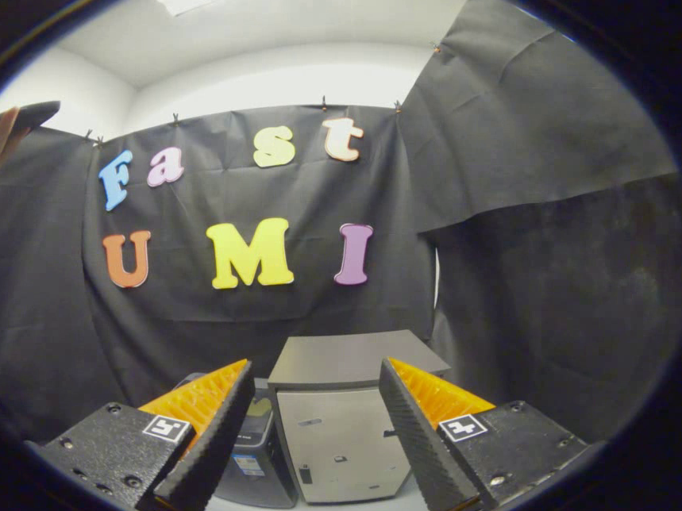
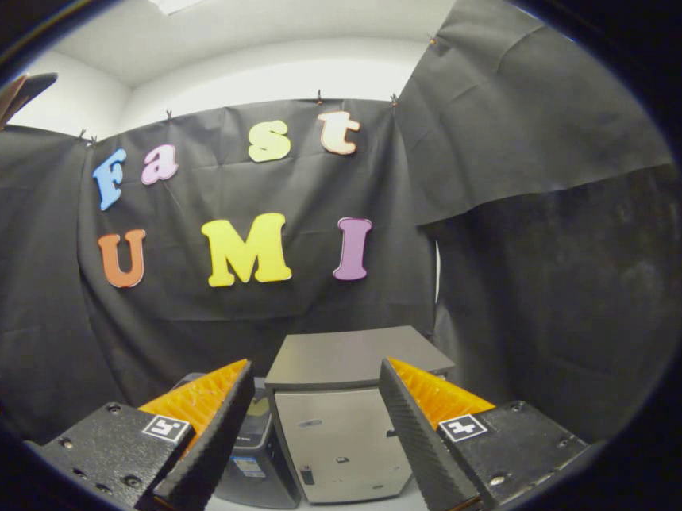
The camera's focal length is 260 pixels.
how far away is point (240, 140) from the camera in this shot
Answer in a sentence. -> The depth of point (240, 140) is 99.8 centimetres.
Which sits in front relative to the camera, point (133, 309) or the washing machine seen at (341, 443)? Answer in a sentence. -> Of point (133, 309) and the washing machine seen at (341, 443), the lower depth value goes to the washing machine seen at (341, 443).
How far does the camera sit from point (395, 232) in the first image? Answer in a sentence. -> The photo places point (395, 232) in the first image at a depth of 111.2 centimetres.
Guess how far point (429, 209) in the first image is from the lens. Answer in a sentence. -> The depth of point (429, 209) in the first image is 97.1 centimetres.
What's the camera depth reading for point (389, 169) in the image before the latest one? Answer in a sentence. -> The distance between the camera and point (389, 169) in the image before the latest one comes out to 114.2 centimetres.
